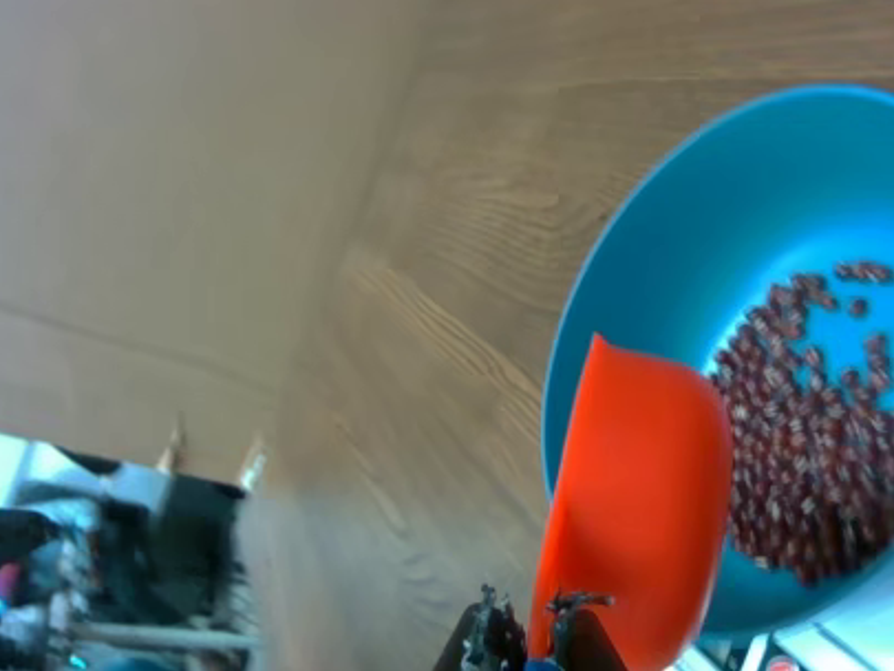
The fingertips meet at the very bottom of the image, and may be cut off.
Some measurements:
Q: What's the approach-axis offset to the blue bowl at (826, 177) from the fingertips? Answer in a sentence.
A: Measured along the approach axis, the fingertips are short of the blue bowl by 18.0 cm.
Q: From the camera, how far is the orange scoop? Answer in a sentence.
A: The camera sees the orange scoop at a depth of 11.7 cm.
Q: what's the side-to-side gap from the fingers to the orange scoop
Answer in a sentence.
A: For the fingers to line up with the orange scoop, the hand should shift 1.3 cm to the right.
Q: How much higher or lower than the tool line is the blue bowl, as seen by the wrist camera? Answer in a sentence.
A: From the hand camera's perspective, the blue bowl is offset from the gripper centerline by 3.3 cm up.
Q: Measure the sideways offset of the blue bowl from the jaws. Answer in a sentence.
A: Seen from the wrist camera, the blue bowl is offset from the fingertips by 9.2 cm to the right.
